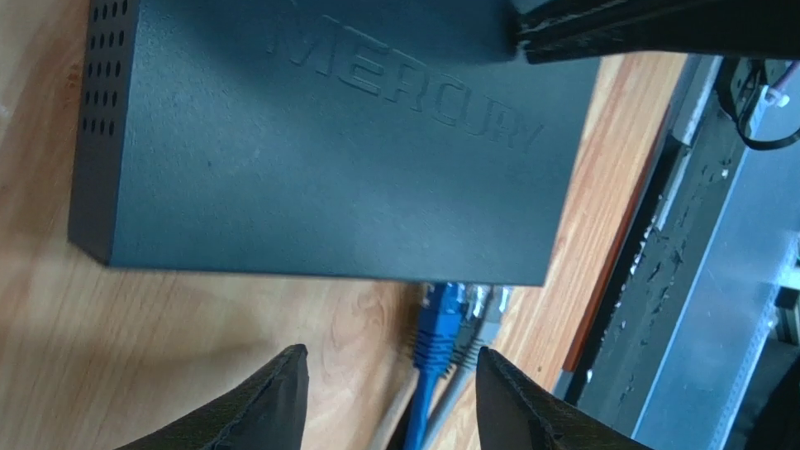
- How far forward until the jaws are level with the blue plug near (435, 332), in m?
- 0.026m.
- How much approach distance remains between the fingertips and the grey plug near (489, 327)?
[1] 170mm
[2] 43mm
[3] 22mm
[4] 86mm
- 2
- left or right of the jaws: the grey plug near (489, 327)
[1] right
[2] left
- 1
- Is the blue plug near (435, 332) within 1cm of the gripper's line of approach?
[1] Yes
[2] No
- 2
